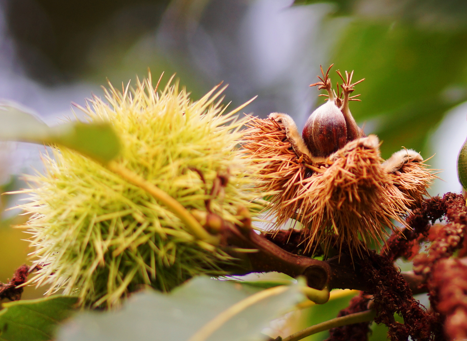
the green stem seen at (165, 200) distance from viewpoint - 10.0 centimetres
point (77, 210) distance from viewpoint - 10.9 centimetres
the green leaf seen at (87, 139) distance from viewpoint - 9.3 centimetres
